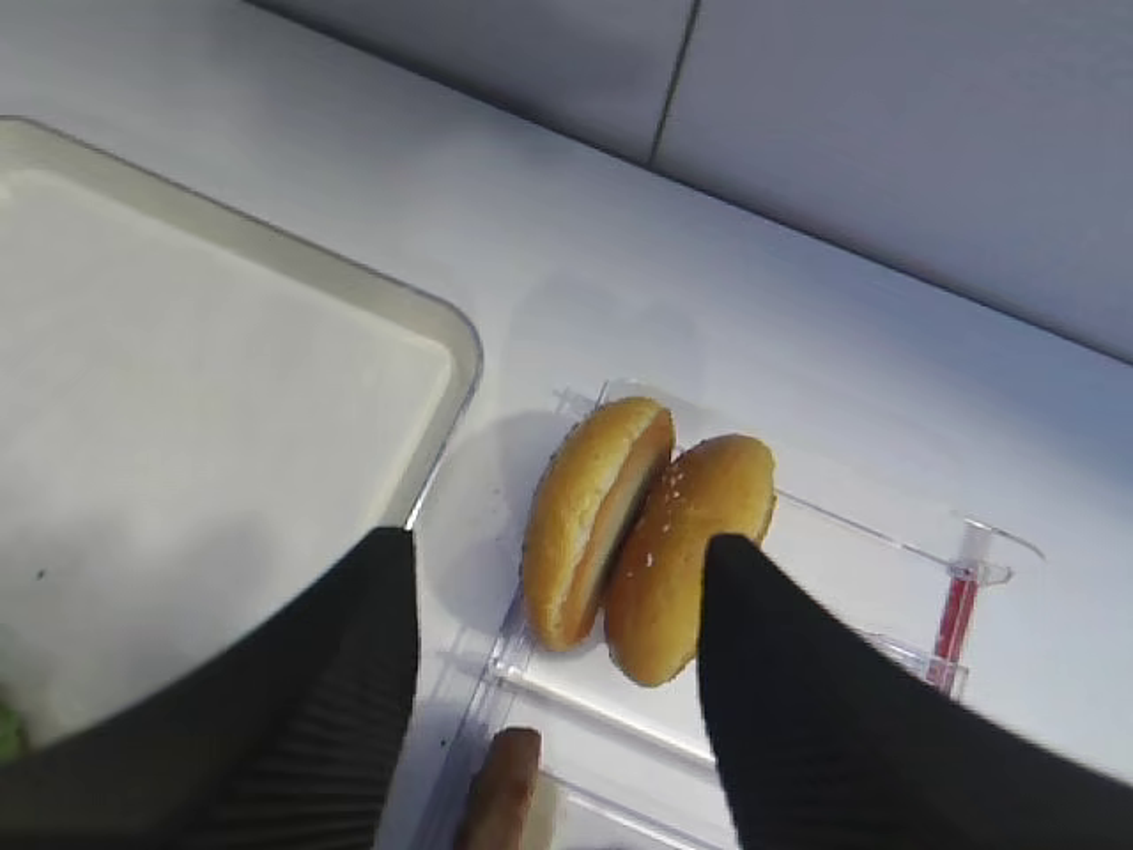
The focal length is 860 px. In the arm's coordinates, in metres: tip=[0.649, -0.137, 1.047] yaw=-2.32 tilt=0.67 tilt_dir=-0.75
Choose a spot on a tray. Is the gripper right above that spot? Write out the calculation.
Tray: at (457, 346)
Going straight down, the gripper lands at: (562, 624)
Error right in the picture ≈ -0.047 m
Error up in the picture ≈ 0.121 m
Picture right, in the arm's axes = (cos(yaw), sin(yaw)) = (cos(-2.32), sin(-2.32)) = (-0.681, -0.732)
Picture up, in the arm's axes = (-sin(yaw), cos(yaw)) = (0.732, -0.681)
Move = error right × picture right + error up × picture up = -0.047 × (-0.681, -0.732) + 0.121 × (0.732, -0.681) = (0.121, -0.048) m
Goal = tip + move = (0.649, -0.137) + (0.121, -0.048) = (0.770, -0.185) m
Distance to move = √(0.121² + (-0.048)²) = 0.130 m
Lined up (within 0.02 m)? 0.130 ≥ 0.02, so no
